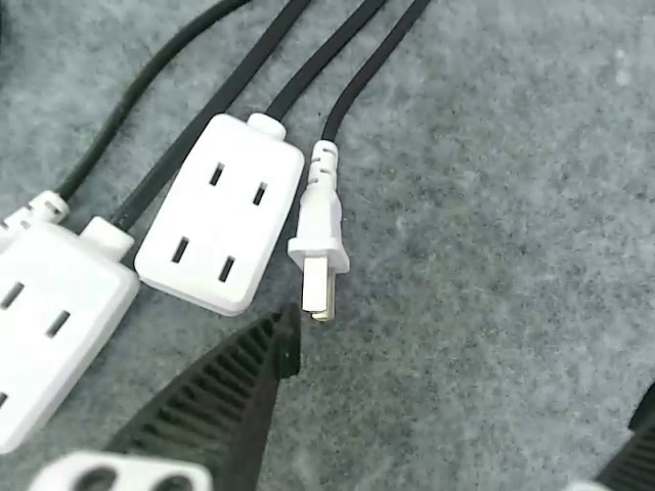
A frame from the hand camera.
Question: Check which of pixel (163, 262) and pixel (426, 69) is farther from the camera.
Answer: Pixel (426, 69).

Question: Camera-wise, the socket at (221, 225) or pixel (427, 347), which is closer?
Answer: The socket at (221, 225).

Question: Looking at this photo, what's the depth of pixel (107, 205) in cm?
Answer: 13.2 centimeters.

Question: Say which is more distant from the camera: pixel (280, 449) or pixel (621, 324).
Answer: Pixel (621, 324).

